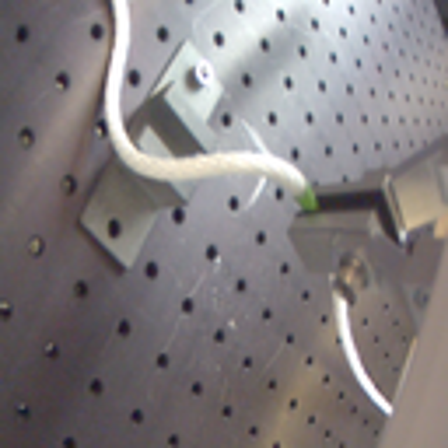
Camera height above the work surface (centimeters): 16.2
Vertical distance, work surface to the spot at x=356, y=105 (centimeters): 0.0
